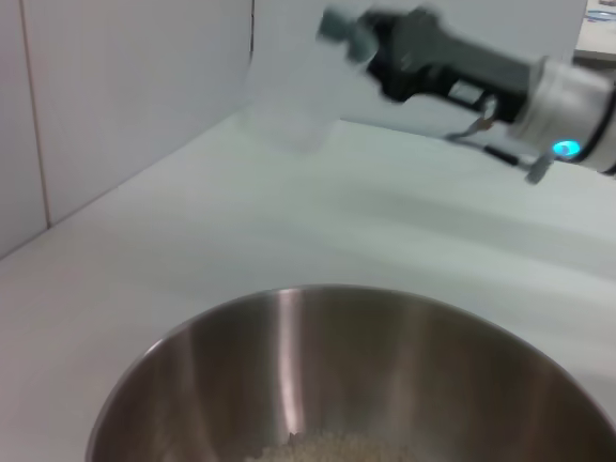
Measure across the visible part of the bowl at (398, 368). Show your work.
Actual size: about 20.2 cm
Opposite edges: (125, 373), (567, 373)
Apparent size = 567 - 125 = 442 px
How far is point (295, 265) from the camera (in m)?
0.540
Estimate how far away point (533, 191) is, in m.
0.703
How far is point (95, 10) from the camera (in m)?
0.544
